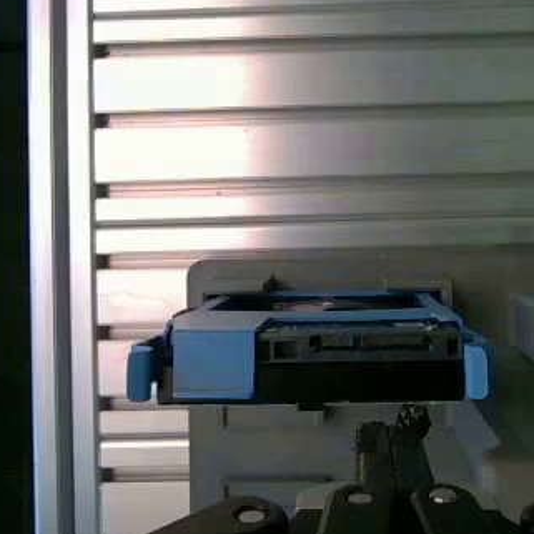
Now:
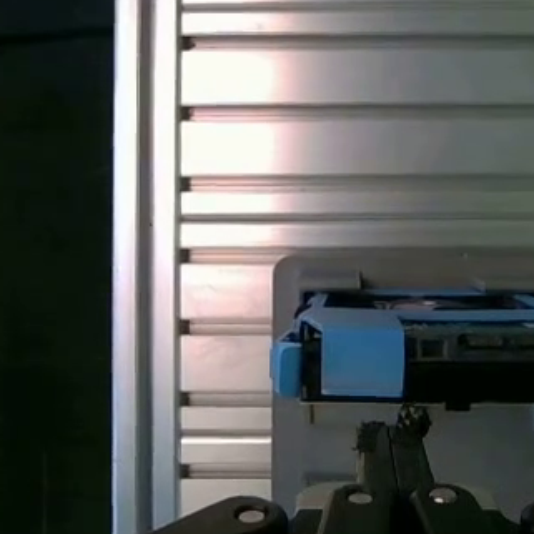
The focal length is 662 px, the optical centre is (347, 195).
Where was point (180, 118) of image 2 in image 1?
[94, 126]
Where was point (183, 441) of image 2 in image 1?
[104, 445]
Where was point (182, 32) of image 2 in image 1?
[94, 40]
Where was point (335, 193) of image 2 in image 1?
[252, 197]
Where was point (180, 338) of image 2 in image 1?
[98, 344]
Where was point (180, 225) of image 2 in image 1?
[95, 231]
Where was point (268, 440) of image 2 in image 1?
[186, 443]
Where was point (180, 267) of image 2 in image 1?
[97, 273]
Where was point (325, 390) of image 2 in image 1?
[176, 393]
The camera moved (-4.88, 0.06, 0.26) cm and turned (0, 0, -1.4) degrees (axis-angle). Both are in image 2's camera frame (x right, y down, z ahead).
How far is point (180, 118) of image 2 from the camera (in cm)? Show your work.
Same point in image 1: (94, 126)
Lens distortion: small
With the camera's turn undone = (94, 126) rotated by (0, 0, 1.4) degrees = (96, 120)
Disparity in x = 96 - 180 = -84 px
Pixels from centre = 96 - 347 = -251 px
Depth = (focal length × move right - pixels from centre × move ahead) / disparity = (662 × (-4.88) - (-251) × 0.26) / (-84) = (-3230.56 - (-65.26)) / (-84) = -3165.3 / (-84) = 37.7 cm
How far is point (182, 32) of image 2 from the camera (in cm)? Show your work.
Same point in image 1: (94, 40)
Lens distortion: small
With the camera's turn undone = (94, 40) rotated by (0, 0, 1.4) degrees = (98, 34)
Disparity in x = 98 - 182 = -84 px
Pixels from centre = 98 - 347 = -249 px
Depth = (focal length × move right - pixels from centre × move ahead) / disparity = (662 × (-4.88) - (-249) × 0.26) / (-84) = (-3230.56 - (-64.74)) / (-84) = -3165.82 / (-84) = 37.7 cm
